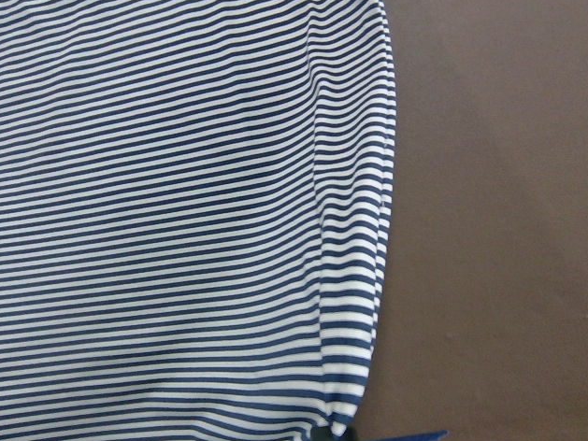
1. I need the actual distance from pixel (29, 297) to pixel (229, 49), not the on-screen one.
Roughly 21.4 cm.
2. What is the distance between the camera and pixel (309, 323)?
Roughly 23.6 cm.
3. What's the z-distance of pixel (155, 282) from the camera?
Roughly 27.7 cm.
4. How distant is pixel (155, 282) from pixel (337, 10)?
Roughly 20.9 cm.
